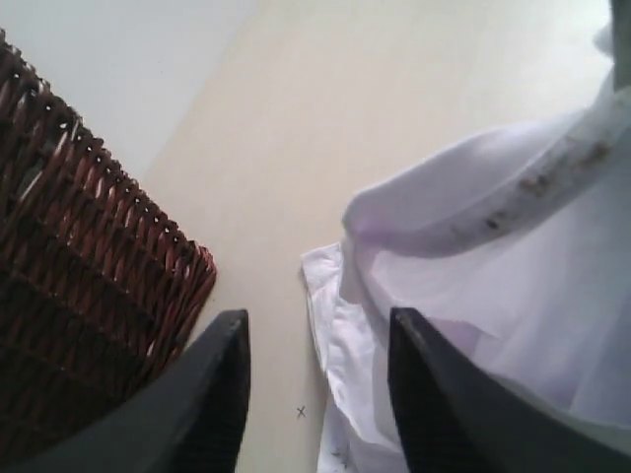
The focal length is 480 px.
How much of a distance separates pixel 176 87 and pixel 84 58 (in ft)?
0.496

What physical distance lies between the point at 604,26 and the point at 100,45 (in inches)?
23.49

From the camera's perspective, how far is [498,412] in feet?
0.237

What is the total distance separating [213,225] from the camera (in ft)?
1.852

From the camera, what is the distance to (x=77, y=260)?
0.372 meters

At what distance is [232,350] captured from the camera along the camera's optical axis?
9.8cm

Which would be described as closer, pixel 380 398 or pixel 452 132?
pixel 380 398

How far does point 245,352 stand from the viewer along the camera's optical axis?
110mm

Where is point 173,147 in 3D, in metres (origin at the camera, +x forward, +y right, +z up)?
(0.728, -0.211, 0.101)

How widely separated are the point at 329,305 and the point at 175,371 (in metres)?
0.320

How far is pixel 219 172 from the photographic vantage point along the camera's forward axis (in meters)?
0.627

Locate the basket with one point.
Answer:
[80,267]

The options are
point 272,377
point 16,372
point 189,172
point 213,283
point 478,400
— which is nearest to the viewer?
point 478,400

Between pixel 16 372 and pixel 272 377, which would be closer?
pixel 16 372

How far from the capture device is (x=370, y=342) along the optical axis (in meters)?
0.368

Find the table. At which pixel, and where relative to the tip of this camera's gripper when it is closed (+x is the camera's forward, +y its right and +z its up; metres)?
(325, 118), offset (0.471, 0.013, 0.149)

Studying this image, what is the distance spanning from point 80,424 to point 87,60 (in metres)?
0.463

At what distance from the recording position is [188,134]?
0.729 meters

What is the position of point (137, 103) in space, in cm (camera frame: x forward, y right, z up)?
(70.5, -25.4, 16.0)
